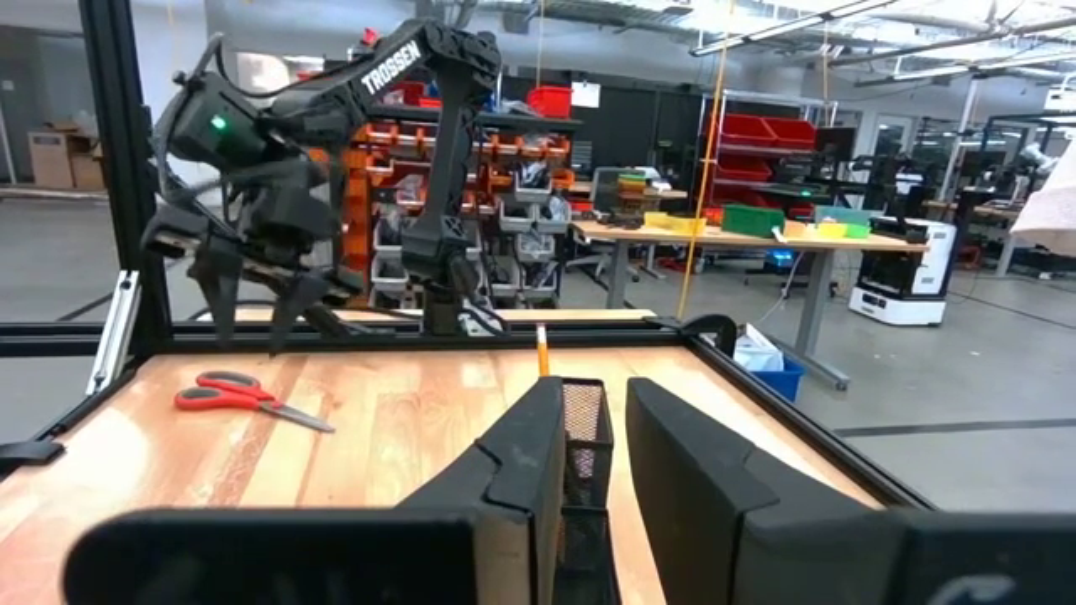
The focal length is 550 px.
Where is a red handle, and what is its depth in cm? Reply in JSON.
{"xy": [199, 397], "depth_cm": 55.9}
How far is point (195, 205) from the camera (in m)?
0.437
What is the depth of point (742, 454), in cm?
7.2
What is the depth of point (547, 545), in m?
0.074
